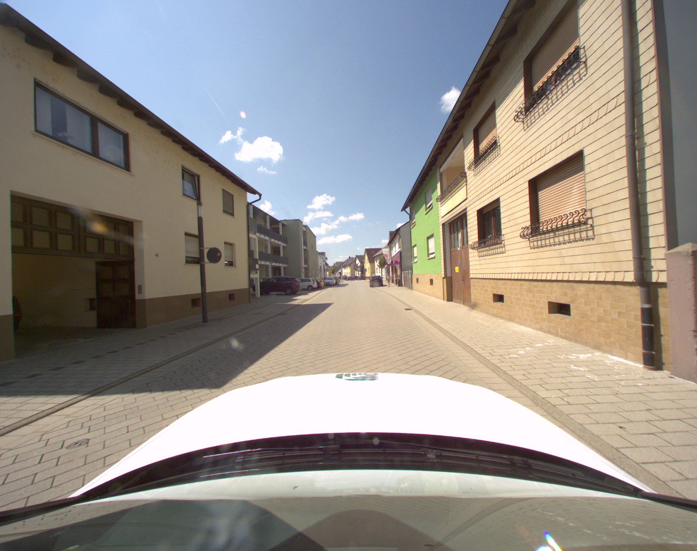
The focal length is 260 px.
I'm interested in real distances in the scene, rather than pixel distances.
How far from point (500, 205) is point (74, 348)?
38.8ft

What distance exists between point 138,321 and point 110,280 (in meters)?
1.76

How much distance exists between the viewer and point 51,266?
9.52 m

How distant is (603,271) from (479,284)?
4.94 m

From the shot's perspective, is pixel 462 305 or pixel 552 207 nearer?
pixel 552 207

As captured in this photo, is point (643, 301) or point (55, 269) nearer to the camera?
point (643, 301)

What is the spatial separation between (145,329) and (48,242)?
139 inches

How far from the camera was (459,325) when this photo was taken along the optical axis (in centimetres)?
736

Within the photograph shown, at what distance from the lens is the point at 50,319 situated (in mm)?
9445

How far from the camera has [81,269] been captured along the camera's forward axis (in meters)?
9.42

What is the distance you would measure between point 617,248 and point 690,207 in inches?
33.9

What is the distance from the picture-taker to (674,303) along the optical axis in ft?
11.0

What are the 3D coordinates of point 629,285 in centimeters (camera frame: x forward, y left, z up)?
(399, -423, -18)

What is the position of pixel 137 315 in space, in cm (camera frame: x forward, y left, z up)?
(893, 738, -139)

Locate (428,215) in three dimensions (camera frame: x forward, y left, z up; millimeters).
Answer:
(16178, -4681, 3602)

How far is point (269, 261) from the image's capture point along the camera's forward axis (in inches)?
1263

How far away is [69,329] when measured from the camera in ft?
29.7

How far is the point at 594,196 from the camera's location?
4462 millimetres

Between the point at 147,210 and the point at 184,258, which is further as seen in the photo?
the point at 184,258

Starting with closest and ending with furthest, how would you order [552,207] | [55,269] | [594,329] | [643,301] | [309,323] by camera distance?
[643,301] < [594,329] < [552,207] < [309,323] < [55,269]

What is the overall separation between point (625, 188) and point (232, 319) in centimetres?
1173

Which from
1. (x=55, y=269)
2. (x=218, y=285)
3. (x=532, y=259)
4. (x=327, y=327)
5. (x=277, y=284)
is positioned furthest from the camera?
(x=277, y=284)

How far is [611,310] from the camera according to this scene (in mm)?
4305
